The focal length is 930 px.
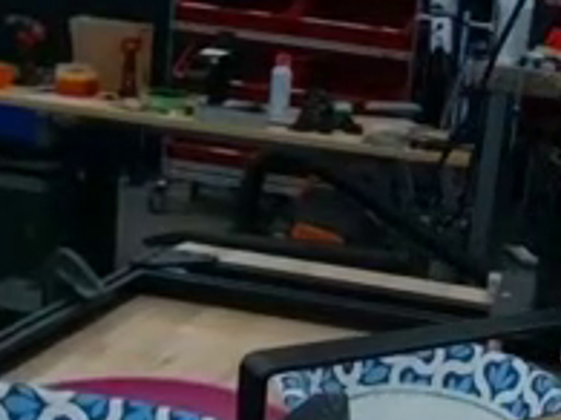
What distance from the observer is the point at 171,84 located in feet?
12.243

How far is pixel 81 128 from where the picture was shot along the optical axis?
11.189ft

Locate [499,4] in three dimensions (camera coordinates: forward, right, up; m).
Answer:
(2.453, 0.583, 0.544)

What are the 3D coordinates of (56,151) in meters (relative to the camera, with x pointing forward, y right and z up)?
(3.307, -0.730, 0.190)

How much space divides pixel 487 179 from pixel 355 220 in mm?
418

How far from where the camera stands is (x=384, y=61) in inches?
157.92

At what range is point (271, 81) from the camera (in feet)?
10.689

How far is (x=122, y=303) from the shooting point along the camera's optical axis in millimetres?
803

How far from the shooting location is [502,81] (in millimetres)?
2465

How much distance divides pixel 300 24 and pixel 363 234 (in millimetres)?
1624

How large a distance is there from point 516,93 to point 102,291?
1.947 m

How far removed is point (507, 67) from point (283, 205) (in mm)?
909

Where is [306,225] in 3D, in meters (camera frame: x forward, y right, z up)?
(2.751, 0.086, -0.049)

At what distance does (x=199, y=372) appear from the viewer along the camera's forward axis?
0.671 meters

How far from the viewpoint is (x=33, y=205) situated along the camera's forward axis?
3.092 meters

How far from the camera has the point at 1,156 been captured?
321.3 centimetres
